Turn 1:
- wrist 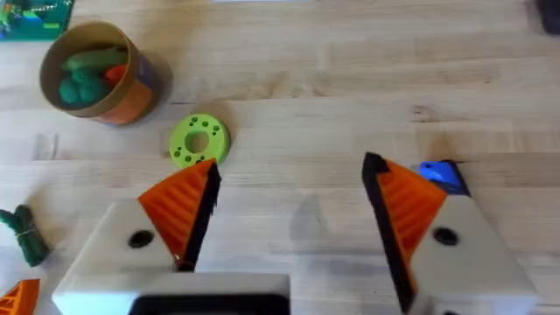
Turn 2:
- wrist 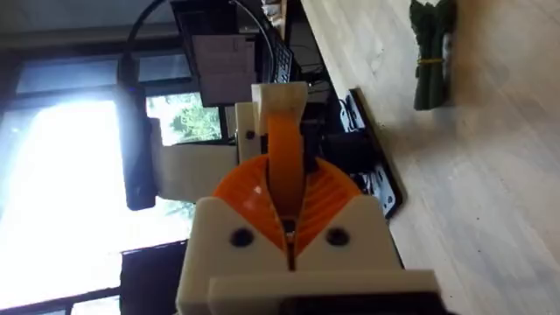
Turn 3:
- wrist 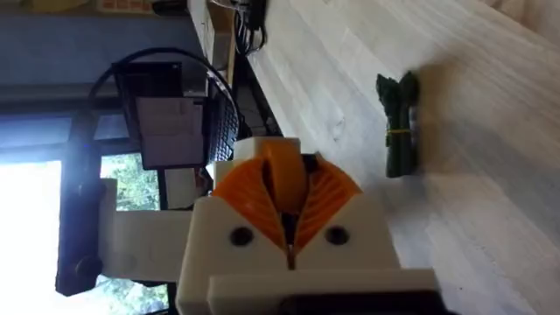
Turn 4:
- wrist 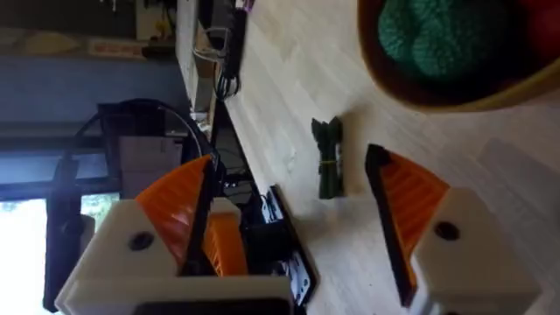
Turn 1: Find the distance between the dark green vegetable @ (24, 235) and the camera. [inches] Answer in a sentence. Along the camera's viewing axis, the dark green vegetable @ (24, 235) is 19.0 inches out.
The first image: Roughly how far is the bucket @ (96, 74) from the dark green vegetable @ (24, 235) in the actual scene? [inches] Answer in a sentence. As the crow flies, the bucket @ (96, 74) to the dark green vegetable @ (24, 235) is 10.6 inches.
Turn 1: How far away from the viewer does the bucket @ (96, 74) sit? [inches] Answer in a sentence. In camera coordinates, the bucket @ (96, 74) has a depth of 17.6 inches.
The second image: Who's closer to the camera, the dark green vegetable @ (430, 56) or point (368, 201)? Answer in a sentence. Of the dark green vegetable @ (430, 56) and point (368, 201), the one in front from the camera's view is point (368, 201).
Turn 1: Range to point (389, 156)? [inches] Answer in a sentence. The depth of point (389, 156) is 17.6 inches.
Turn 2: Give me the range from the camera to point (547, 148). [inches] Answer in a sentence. The camera sees point (547, 148) at a depth of 8.4 inches.
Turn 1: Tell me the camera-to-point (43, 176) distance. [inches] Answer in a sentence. Relative to the camera, point (43, 176) sits at a depth of 20.5 inches.
